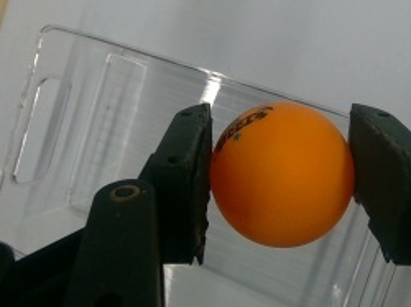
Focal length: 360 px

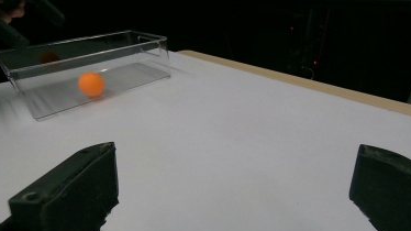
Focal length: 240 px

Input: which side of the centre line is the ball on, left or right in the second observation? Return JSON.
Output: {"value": "left"}
